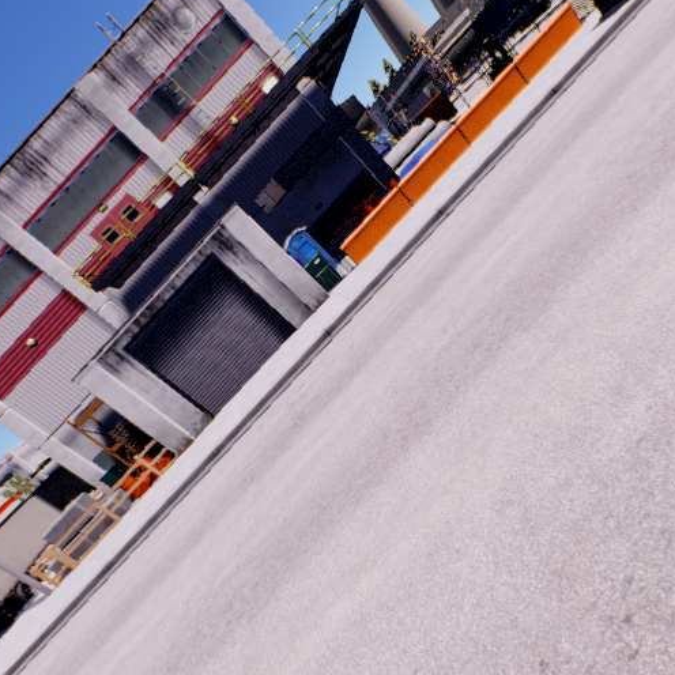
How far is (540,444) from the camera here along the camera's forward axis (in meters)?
3.76

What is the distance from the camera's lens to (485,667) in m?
2.73

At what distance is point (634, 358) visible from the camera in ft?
12.0

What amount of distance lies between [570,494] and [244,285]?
619 inches

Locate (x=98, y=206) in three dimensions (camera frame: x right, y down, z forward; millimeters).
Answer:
(-12303, -6723, 23434)

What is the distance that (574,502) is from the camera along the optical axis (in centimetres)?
309

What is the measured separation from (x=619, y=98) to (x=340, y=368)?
7985mm

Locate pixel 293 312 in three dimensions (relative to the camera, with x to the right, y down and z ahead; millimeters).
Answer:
(-1746, -970, 17720)

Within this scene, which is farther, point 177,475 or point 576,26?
point 576,26

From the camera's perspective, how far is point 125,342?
1695 centimetres

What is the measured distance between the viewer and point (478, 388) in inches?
203

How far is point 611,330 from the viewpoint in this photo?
4.13 meters

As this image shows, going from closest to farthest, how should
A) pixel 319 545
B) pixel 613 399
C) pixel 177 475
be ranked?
pixel 613 399, pixel 319 545, pixel 177 475

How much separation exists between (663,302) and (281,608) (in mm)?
5178

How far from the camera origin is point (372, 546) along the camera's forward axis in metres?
4.54

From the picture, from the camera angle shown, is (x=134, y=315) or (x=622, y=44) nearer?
(x=622, y=44)

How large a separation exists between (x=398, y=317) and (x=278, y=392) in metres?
5.18

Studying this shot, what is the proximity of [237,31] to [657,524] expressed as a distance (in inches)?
1085

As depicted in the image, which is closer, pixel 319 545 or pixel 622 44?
pixel 319 545

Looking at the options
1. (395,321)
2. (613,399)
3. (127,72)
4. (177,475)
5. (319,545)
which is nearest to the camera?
(613,399)

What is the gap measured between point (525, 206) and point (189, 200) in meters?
19.7

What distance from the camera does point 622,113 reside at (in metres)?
8.07

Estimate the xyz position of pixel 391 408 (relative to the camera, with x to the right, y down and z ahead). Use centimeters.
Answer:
(84, 111, 660)
